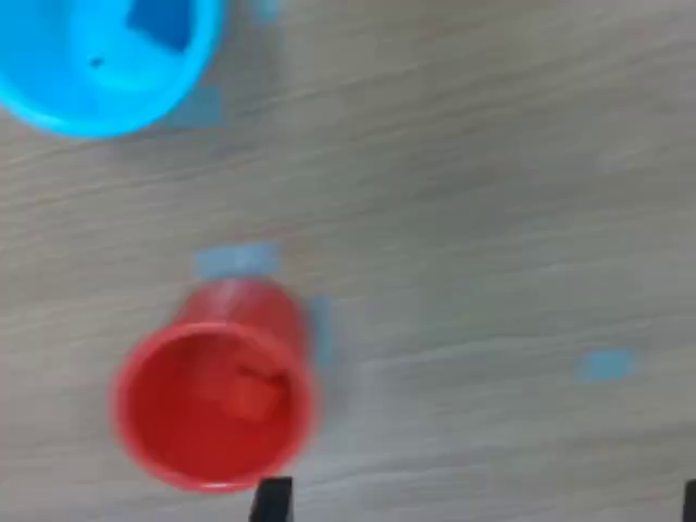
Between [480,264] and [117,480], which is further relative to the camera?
[117,480]

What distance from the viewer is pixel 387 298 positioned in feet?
1.219

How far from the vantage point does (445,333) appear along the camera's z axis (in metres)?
0.380

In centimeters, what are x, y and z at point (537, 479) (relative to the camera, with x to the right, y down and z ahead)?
(11.9, 13.5, 42.0)

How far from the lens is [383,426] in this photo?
406mm

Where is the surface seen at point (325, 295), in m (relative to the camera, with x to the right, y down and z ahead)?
(-0.012, 0.018, 0.371)

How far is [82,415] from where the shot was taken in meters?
0.405

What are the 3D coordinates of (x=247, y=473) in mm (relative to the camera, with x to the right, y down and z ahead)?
(-49, 104, 330)

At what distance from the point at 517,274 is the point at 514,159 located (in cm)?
6.5

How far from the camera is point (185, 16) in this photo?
11.39 inches

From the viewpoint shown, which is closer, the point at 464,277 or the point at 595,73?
the point at 595,73

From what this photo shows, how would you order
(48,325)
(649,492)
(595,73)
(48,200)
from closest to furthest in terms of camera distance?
1. (595,73)
2. (48,200)
3. (48,325)
4. (649,492)

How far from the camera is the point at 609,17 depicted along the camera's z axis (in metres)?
0.313

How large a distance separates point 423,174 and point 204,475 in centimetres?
18.9

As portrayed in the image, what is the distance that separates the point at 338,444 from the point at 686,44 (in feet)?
0.943

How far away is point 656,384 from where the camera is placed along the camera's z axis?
391 millimetres

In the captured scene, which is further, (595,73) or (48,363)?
(48,363)

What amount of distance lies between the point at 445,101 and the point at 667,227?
137mm

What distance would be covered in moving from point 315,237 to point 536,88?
13.4 centimetres

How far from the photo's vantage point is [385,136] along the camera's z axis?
33.6cm

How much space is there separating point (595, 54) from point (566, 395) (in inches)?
7.59

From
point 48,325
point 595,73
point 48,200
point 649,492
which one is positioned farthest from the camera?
point 649,492

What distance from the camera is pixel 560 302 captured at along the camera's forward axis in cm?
37.1
